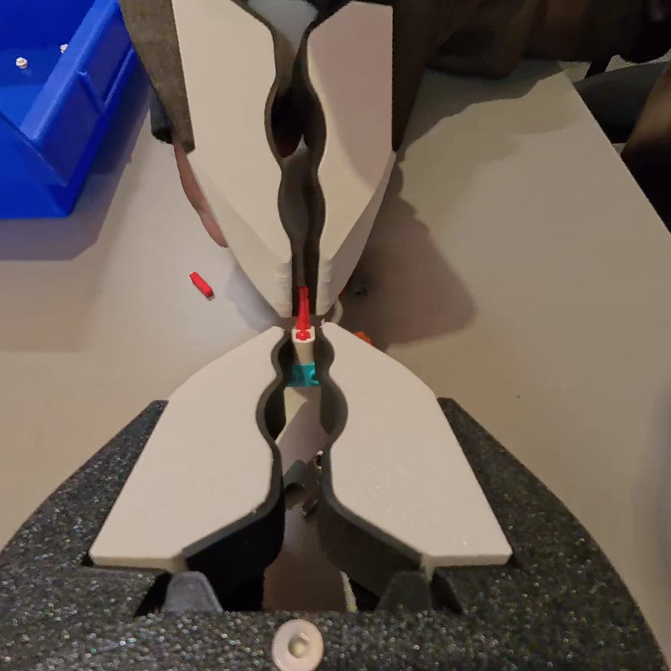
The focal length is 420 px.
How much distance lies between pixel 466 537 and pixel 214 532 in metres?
0.039

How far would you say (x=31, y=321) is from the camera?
20.0 cm

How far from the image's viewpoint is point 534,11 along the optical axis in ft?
0.836

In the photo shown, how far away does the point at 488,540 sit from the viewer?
0.217 feet

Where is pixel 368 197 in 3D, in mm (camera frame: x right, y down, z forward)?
(9, -41, 134)

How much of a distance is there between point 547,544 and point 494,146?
238 mm

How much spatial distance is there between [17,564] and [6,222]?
0.831 ft

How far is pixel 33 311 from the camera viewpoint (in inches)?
8.00

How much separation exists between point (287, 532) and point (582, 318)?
0.152 metres

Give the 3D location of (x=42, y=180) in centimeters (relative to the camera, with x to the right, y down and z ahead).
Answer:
(-14.9, -7.7, 20.6)

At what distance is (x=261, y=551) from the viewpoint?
7.0 cm

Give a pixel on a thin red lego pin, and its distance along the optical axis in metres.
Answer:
[303,310], 0.137 metres

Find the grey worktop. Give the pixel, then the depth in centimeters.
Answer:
(535, 291), 20.1 centimeters

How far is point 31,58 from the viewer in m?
0.327

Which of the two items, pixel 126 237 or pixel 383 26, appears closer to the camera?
pixel 383 26

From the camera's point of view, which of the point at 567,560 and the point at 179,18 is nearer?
the point at 567,560

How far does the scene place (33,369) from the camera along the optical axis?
7.32 inches

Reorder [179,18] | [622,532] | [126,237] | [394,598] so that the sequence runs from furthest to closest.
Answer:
[126,237] → [622,532] → [179,18] → [394,598]

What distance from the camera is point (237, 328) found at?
0.195m
